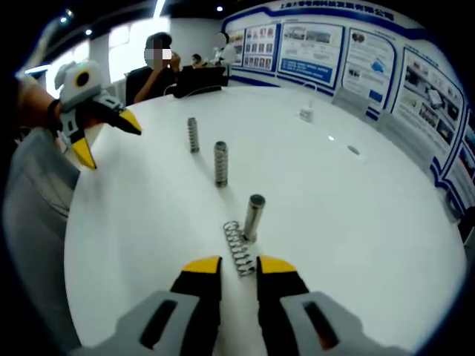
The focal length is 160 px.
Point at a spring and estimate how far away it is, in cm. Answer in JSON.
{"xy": [245, 262], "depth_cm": 12.5}
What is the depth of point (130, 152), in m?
0.239
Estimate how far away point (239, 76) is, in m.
3.230
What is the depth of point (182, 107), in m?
0.422
